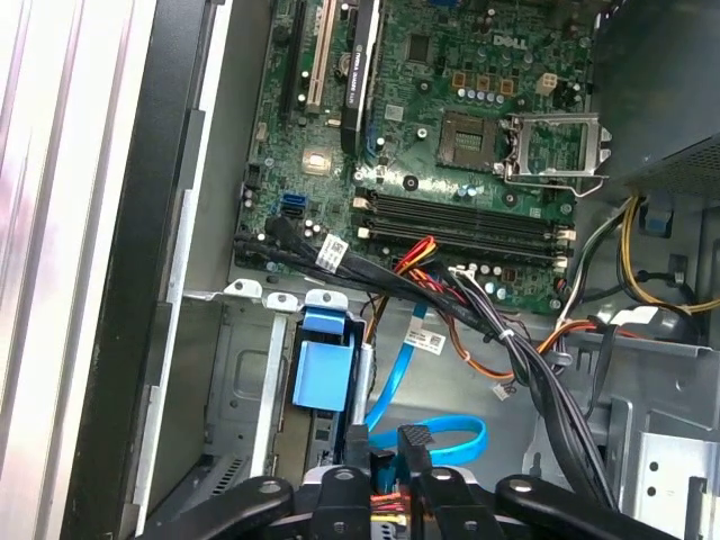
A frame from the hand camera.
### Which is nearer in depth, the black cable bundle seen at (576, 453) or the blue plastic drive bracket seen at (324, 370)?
The blue plastic drive bracket.

